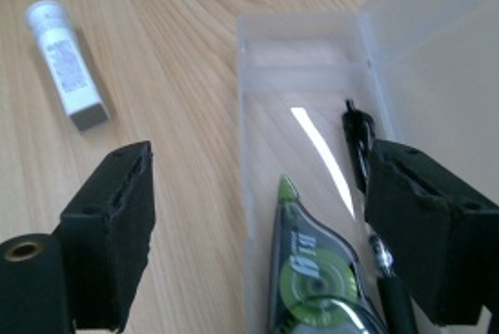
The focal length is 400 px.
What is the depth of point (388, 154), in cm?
8.7
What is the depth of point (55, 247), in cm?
6.4
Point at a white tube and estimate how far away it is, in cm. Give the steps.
Position in the image: (66, 62)
Endpoints: (49, 70), (83, 56)
Size in the image = sqrt((83 - 49)^2 + (70 - 56)^2) = 37 px
Physical size: about 2.0 cm
Distance = focal length * physical size / size in the image = 400 * 2.0 / 37 = 21.6 cm
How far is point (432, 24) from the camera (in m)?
0.200
